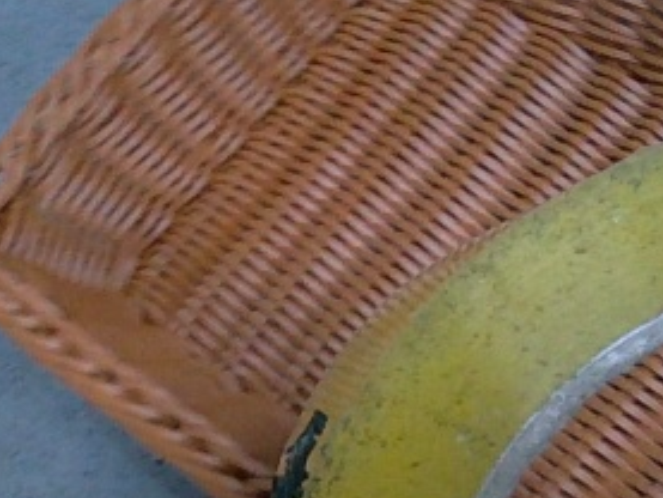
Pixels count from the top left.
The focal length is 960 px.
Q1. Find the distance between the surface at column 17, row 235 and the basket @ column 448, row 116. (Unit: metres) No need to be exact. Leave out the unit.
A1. 0.15

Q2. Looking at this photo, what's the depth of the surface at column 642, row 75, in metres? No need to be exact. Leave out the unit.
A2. 0.35

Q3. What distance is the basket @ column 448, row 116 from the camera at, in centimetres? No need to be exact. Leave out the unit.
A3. 35

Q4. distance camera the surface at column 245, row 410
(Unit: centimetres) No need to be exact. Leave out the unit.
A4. 28

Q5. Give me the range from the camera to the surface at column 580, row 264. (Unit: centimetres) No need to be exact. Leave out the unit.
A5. 9

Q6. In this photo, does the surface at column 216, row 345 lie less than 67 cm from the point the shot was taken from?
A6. Yes

